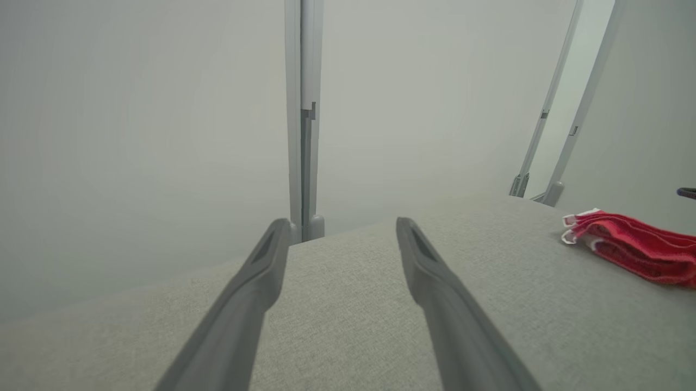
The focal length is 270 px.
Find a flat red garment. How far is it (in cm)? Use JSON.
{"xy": [635, 246], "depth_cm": 28.8}
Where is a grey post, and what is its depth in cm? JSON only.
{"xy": [305, 119], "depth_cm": 55.0}
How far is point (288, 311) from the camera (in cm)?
22.4
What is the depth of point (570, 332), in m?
0.215
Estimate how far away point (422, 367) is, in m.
0.181
